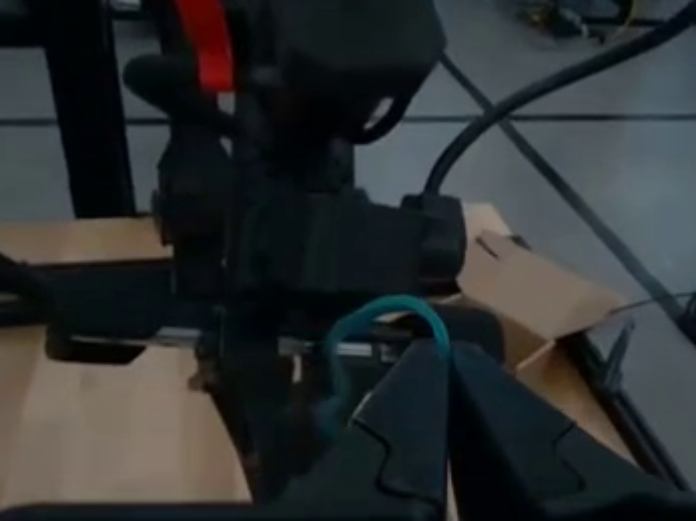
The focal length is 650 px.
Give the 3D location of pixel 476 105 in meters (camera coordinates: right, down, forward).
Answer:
(0.615, -0.742, 3.091)

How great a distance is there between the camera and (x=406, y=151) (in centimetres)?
266.7

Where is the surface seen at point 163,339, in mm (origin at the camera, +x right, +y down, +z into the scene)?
(-70, 30, 252)

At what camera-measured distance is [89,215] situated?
1059mm

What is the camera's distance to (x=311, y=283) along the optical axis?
218mm

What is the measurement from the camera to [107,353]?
26.7 cm

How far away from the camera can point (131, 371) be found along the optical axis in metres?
0.61

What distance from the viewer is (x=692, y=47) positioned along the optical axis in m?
4.09

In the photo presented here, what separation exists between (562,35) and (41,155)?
3.21 meters

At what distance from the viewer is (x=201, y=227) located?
2.021 feet

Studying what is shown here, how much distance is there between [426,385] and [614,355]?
60.4 centimetres

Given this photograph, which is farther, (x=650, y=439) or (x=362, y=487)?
(x=650, y=439)

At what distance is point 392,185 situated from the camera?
2.43m

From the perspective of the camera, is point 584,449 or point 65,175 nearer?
point 584,449

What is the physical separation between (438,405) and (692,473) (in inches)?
64.03

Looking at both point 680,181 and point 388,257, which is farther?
point 680,181

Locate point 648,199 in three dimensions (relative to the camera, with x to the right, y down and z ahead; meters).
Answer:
(1.167, -0.237, 2.473)

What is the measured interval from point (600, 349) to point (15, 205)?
198.4 cm

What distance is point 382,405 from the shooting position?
79 mm

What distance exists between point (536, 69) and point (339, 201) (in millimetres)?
3645

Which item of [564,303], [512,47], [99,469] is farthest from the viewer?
[512,47]

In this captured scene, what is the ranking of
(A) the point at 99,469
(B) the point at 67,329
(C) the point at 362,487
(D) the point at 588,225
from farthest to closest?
(D) the point at 588,225 > (A) the point at 99,469 > (B) the point at 67,329 > (C) the point at 362,487

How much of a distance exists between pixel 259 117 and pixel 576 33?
437.3 centimetres
